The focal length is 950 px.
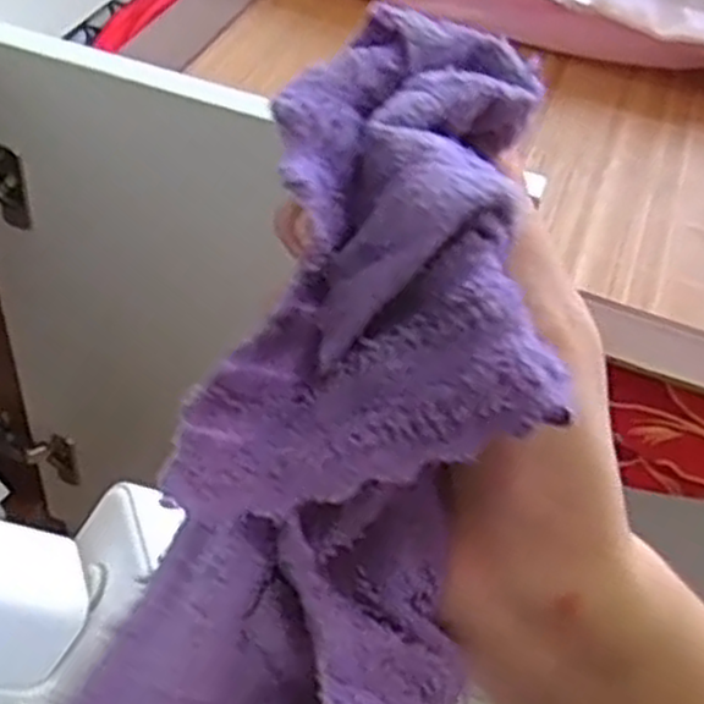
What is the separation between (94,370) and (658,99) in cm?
45.0

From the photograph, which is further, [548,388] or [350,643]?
[350,643]

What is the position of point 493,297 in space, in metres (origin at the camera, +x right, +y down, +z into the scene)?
(0.027, -0.011, 0.183)

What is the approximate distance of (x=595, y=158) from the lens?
0.634 meters

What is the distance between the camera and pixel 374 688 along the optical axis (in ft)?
0.673

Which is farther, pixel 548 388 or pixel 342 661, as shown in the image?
pixel 342 661

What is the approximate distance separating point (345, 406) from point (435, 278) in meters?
0.032

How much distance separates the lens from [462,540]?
216 mm

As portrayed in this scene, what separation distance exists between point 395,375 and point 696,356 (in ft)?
1.235

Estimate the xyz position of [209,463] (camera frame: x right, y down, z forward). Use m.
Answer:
(-0.029, 0.023, 0.195)

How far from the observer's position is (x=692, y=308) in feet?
1.784

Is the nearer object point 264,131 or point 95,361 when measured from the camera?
point 264,131

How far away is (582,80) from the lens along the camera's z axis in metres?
0.696

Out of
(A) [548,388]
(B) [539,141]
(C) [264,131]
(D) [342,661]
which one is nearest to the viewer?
(A) [548,388]

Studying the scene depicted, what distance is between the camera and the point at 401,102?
200mm

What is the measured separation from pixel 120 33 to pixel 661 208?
39.5 centimetres

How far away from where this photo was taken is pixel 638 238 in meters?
0.582

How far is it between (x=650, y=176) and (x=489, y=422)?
0.500m

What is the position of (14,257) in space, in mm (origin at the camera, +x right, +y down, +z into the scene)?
(-216, -61, 602)

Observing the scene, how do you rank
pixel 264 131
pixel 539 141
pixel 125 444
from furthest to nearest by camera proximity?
pixel 125 444, pixel 539 141, pixel 264 131

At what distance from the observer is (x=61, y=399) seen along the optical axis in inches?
27.43

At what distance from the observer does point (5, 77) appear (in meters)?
0.502
